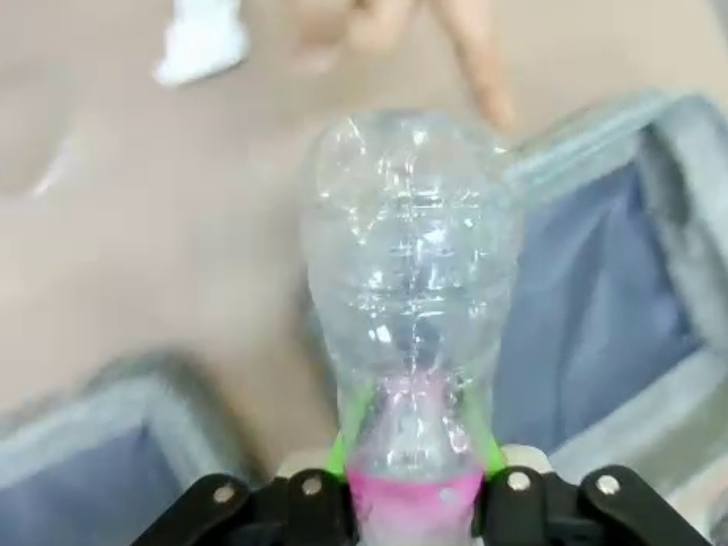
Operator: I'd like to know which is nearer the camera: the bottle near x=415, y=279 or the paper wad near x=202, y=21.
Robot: the bottle
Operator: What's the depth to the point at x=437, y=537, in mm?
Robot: 113 millimeters
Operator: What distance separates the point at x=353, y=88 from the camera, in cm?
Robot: 34.8 centimeters
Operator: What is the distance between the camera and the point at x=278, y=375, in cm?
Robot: 34.0 centimeters
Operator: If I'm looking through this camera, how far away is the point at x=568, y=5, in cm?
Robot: 37.5 centimeters
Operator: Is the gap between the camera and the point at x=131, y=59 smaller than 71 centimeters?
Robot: yes
